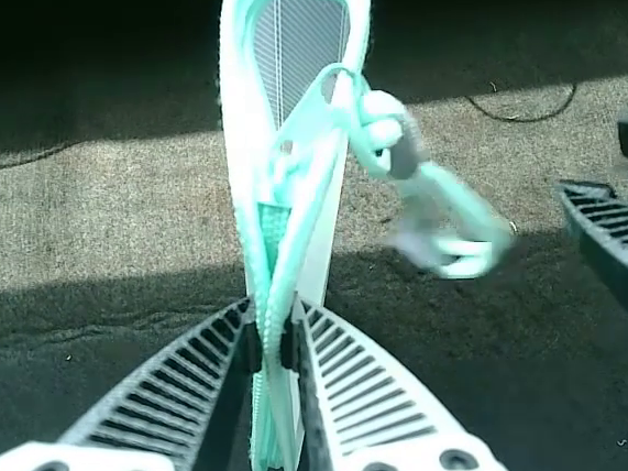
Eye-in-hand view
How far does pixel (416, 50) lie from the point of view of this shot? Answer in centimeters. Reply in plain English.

Somewhere near 37.4 cm.

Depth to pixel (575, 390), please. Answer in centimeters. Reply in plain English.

That's 29.0 cm.

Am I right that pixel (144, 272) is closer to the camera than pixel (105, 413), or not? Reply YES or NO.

NO

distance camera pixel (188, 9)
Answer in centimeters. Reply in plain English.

Maybe 40.5 cm.

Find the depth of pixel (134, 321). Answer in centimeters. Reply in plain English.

Estimated at 32.3 cm.

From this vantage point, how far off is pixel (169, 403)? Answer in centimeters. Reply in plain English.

The depth is 9.3 cm.

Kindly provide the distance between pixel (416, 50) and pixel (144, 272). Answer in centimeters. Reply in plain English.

Straight line: 25.3 cm.

